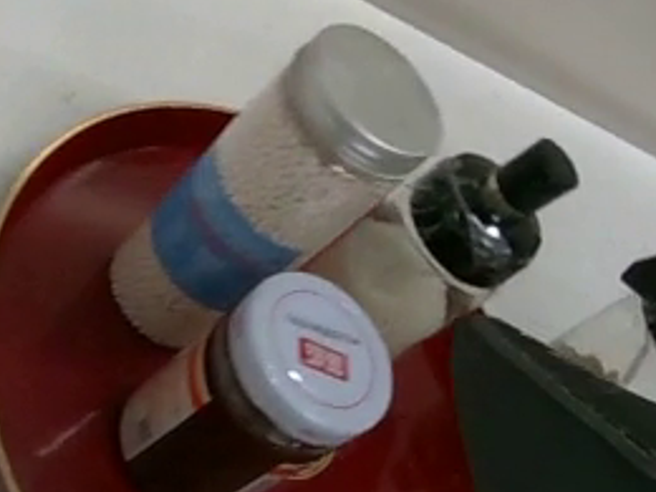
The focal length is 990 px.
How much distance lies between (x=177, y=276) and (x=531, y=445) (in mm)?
280

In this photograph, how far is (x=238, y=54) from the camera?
579 millimetres

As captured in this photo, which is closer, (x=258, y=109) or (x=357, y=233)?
(x=258, y=109)

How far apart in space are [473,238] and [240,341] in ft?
0.430

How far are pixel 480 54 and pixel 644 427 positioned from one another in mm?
741

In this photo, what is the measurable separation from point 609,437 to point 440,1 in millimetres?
695

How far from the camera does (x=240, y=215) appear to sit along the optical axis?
359 millimetres

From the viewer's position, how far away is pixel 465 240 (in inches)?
16.37

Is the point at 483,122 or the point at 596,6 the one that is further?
the point at 596,6

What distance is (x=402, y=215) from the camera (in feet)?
1.423

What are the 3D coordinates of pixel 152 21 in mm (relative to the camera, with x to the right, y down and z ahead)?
(-99, -126, 543)

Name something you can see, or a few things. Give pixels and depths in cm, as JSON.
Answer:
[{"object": "dark-capped bottle", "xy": [480, 218], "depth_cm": 41.6}, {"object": "jar", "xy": [266, 394], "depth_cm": 31.8}, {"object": "cylinder", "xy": [276, 180], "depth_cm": 34.7}]

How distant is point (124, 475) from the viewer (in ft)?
1.229

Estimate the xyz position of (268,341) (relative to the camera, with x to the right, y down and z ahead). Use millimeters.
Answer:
(-20, 31, 324)

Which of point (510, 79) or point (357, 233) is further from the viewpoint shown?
point (510, 79)

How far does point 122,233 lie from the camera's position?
0.440 m

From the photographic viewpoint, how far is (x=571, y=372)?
0.394ft

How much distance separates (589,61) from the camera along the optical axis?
0.829 meters
